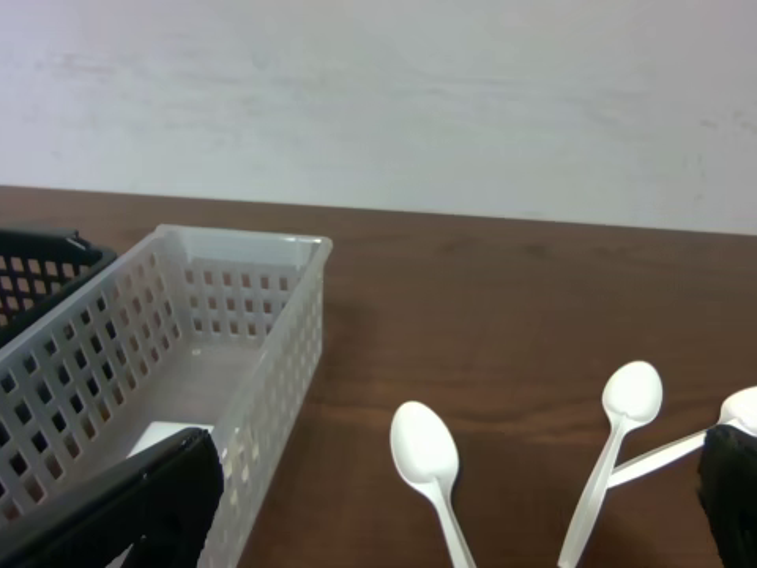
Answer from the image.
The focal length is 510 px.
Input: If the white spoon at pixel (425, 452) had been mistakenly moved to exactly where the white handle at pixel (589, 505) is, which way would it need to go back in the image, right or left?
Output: left
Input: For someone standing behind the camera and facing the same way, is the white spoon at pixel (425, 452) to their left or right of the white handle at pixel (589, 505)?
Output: left
